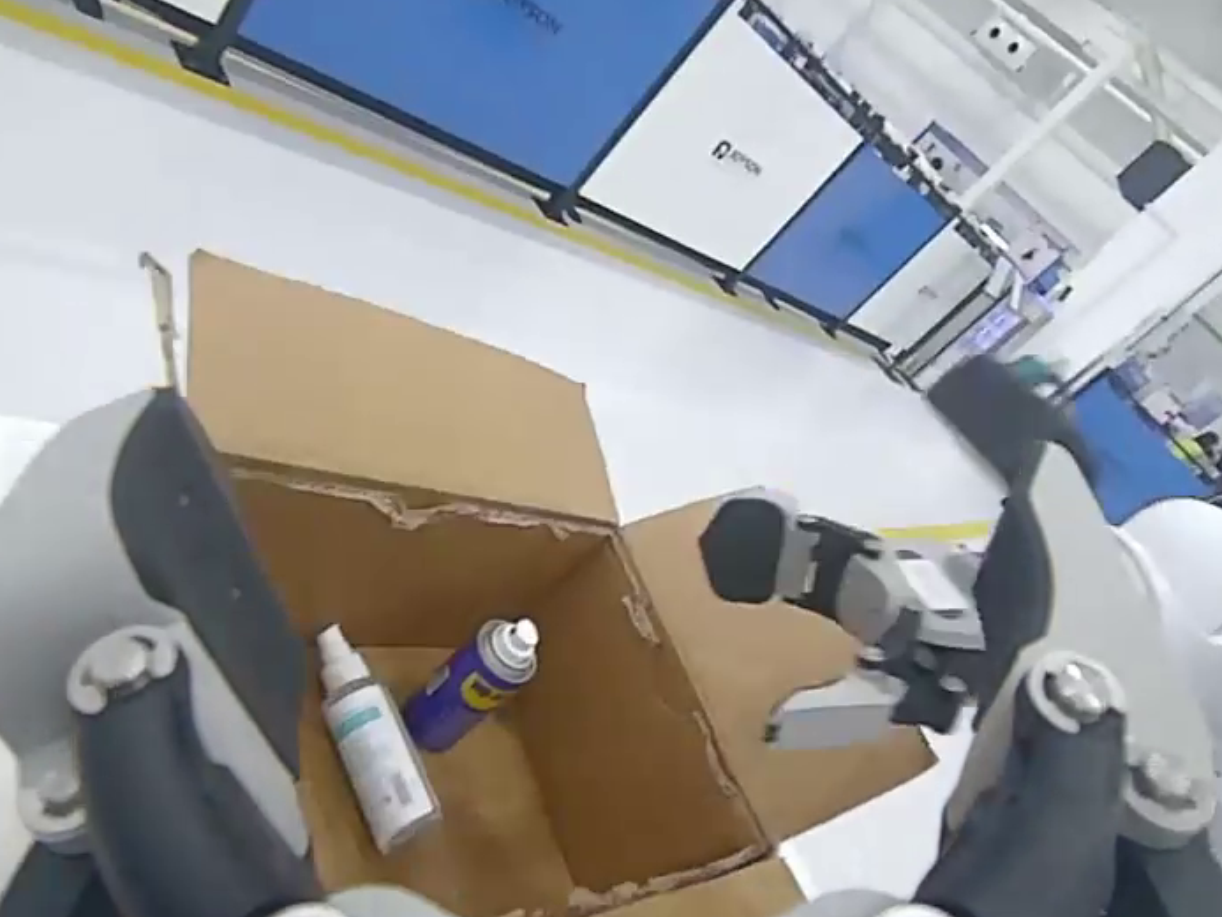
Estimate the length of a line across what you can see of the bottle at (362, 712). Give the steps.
Actual size ≈ 13.7 cm
Edge pixels: (328, 627), (412, 836)
Apparent size = √((412 - 328)² + (836 - 627)²) = 225 px
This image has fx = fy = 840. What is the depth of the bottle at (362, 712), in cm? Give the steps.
Distance = focal length · actual size / apparent size = 840 · 13.7 / 225 = 51.1 cm
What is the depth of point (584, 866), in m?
0.559
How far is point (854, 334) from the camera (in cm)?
614.2
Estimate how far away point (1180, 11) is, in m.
7.076
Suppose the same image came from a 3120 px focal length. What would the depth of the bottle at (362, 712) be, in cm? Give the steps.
Distance = focal length · actual size / apparent size = 3120 · 13.7 / 225 = 190.0 cm
